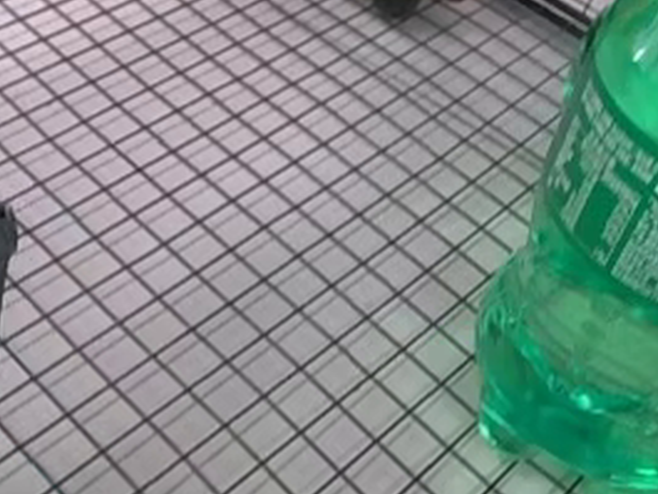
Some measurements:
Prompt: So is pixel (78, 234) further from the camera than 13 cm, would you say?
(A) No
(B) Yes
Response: B

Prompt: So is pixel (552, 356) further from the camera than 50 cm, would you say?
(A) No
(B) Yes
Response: A

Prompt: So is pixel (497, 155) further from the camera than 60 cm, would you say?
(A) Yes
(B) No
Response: B

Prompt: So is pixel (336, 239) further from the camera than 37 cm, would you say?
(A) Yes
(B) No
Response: B

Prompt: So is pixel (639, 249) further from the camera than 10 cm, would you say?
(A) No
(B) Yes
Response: B

